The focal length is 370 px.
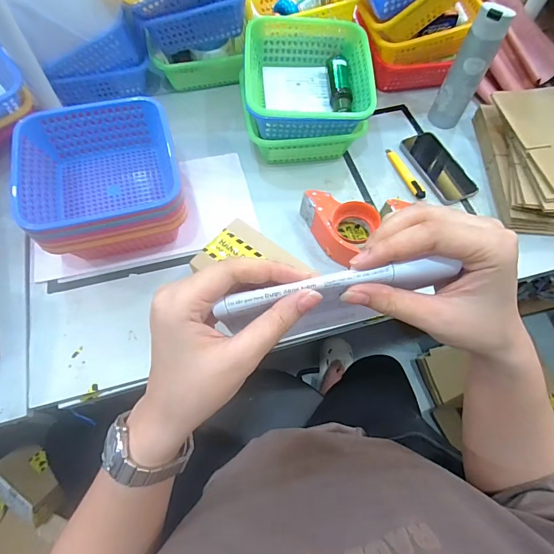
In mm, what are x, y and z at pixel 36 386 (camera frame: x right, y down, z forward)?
(-344, 157, 528)

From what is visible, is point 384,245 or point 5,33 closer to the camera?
point 384,245

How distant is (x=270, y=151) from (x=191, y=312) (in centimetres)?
56.1

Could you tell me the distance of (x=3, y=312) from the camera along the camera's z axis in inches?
22.48

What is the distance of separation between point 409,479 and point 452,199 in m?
0.60

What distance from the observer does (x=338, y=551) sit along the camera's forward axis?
0.666ft

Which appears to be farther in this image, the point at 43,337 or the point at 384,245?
the point at 43,337

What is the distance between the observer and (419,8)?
2.269ft

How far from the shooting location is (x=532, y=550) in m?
0.19

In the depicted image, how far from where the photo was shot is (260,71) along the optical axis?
72.5cm

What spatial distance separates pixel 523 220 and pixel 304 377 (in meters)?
0.85

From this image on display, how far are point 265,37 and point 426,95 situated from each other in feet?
1.25

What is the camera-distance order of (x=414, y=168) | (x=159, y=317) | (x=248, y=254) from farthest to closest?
(x=414, y=168), (x=248, y=254), (x=159, y=317)

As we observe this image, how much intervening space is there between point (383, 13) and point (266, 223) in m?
0.45

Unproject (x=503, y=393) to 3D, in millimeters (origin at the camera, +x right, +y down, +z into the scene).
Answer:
(158, 82, 259)

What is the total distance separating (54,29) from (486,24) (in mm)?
727

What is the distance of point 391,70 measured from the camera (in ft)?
2.62

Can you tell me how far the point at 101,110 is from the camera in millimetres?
598

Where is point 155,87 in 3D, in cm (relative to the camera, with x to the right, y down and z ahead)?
(-26.7, -41.7, 81.5)

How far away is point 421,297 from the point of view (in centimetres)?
21.3

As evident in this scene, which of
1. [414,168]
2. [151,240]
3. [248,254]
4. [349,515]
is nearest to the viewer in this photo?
[349,515]

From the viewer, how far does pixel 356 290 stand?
213 millimetres

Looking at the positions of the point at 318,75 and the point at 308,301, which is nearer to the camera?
the point at 308,301
